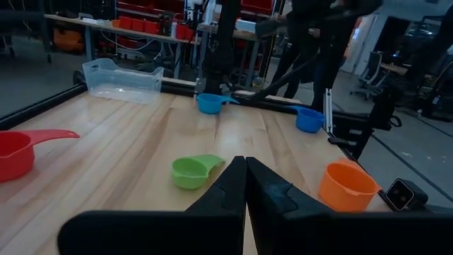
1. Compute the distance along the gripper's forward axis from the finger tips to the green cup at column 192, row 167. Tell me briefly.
246 millimetres ahead.
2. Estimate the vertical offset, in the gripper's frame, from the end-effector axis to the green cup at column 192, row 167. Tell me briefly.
Move 137 millimetres down.
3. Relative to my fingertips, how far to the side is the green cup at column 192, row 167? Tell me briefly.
71 millimetres left, approximately.
